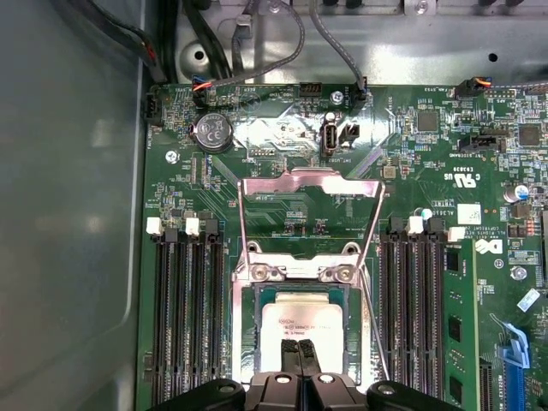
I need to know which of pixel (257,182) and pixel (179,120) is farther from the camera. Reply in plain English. Depth comparison of pixel (257,182) and pixel (179,120): the farther is pixel (179,120).
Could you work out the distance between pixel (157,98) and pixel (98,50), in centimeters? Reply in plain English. The actual distance between pixel (157,98) and pixel (98,50) is close to 4.7 centimetres.
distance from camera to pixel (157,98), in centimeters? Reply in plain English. The estimated depth of pixel (157,98) from the camera is 19.5 centimetres.
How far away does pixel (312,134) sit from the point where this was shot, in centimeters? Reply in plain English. From where the picture was taken, pixel (312,134) is about 19.4 centimetres away.
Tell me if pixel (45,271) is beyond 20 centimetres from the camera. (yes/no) No
